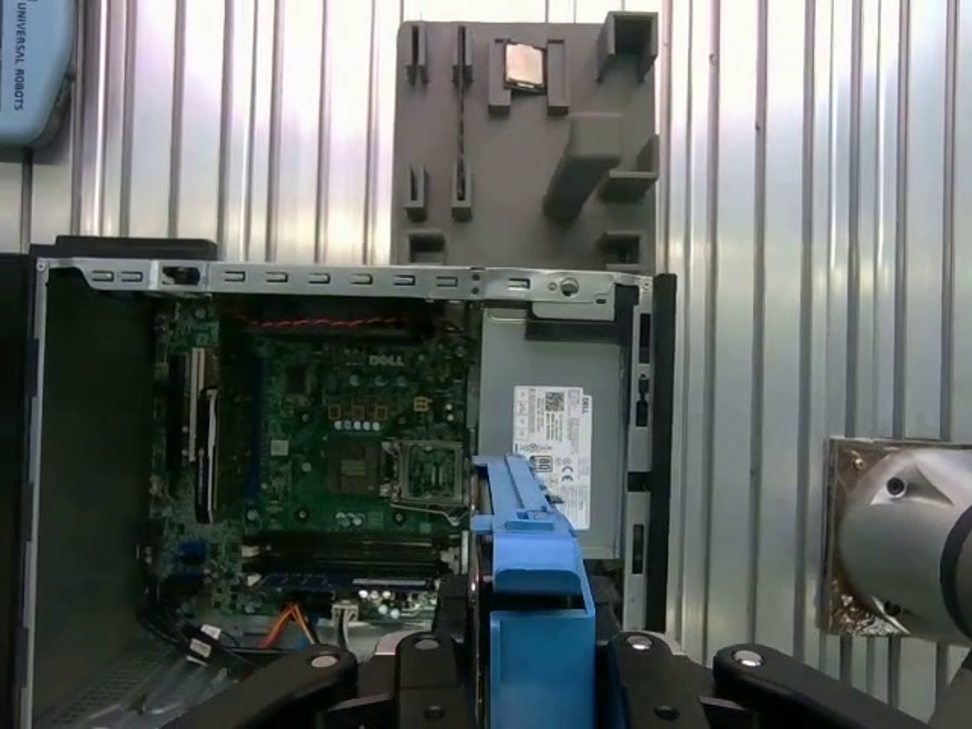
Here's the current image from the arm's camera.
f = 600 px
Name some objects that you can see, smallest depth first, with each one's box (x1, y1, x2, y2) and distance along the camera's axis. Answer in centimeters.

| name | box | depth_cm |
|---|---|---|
| green computer motherboard | [149, 299, 477, 615] | 46.8 |
| silver CPU chip | [504, 43, 545, 91] | 47.3 |

